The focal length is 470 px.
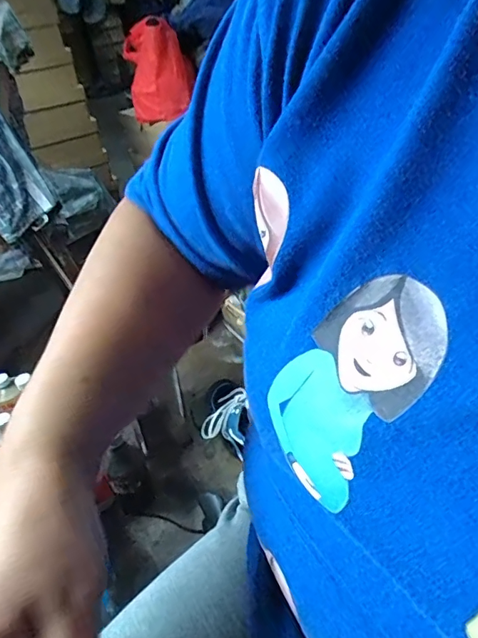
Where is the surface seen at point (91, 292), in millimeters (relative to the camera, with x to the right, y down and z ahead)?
(-85, -15, 273)

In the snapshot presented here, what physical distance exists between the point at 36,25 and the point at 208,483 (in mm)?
1468

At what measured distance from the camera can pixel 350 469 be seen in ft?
0.527

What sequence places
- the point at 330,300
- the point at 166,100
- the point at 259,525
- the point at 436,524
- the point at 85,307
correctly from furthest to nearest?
the point at 166,100
the point at 85,307
the point at 259,525
the point at 330,300
the point at 436,524

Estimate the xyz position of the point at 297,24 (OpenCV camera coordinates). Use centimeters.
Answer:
(2.2, -11.4, 18.2)

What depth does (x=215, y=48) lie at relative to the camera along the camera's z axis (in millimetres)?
243

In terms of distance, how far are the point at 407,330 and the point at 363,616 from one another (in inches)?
4.25

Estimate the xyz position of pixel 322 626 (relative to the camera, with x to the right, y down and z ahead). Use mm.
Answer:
(34, 126, 194)

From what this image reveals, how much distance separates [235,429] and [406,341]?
726mm

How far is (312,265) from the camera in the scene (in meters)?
0.190

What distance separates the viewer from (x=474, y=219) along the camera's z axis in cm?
14.7

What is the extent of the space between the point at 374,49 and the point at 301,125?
0.035 metres

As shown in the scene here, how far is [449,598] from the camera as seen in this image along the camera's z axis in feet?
0.450

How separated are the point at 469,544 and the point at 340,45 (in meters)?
0.167

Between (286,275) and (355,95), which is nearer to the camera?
(355,95)

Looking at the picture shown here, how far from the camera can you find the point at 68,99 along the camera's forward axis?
1.706m

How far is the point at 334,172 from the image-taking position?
0.184m

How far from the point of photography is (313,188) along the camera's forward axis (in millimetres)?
188

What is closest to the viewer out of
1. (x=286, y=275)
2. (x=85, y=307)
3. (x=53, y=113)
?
(x=286, y=275)

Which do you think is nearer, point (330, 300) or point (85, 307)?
point (330, 300)

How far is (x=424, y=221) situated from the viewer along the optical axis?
0.511ft

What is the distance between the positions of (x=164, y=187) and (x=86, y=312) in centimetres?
9.1
